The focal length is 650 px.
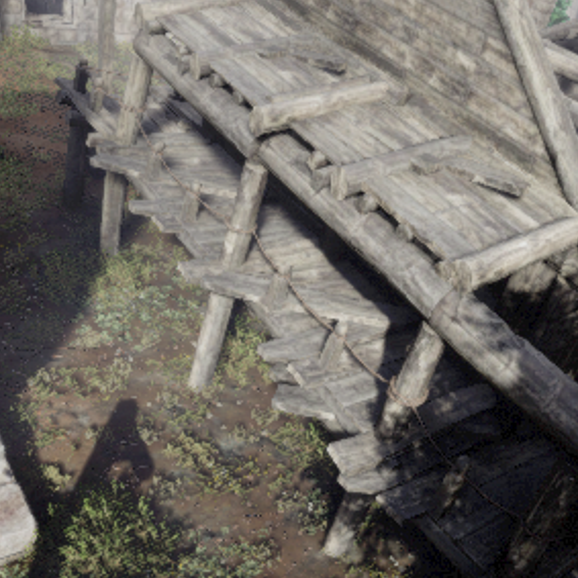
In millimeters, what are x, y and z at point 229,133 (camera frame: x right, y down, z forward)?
(-862, -2360, 10723)

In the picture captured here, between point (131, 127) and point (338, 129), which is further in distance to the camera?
point (131, 127)

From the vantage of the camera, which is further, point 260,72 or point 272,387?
point 272,387

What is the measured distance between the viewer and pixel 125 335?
45.2 feet

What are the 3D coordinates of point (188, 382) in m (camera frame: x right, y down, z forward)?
(-1.86, 1.85, 12.64)

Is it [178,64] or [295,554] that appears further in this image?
[178,64]

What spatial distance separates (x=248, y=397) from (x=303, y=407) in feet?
11.9

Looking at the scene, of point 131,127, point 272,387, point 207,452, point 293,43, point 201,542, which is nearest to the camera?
point 201,542

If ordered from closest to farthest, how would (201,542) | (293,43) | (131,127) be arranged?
(201,542) → (293,43) → (131,127)

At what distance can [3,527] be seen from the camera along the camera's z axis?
891 cm

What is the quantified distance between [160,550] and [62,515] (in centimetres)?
164

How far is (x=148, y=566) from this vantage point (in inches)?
357

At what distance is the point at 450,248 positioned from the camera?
791 centimetres

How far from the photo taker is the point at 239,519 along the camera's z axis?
10.3 meters

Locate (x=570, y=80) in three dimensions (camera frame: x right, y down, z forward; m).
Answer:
(6.92, -5.02, 15.90)

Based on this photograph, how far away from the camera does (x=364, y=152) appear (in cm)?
955

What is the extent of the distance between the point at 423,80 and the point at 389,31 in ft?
3.84

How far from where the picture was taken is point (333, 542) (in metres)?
9.74

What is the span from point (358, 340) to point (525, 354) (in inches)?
145

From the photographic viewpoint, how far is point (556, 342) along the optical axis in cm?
882

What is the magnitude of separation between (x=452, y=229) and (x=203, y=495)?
5.88m

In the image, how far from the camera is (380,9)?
11.3m

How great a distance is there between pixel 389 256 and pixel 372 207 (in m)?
0.81
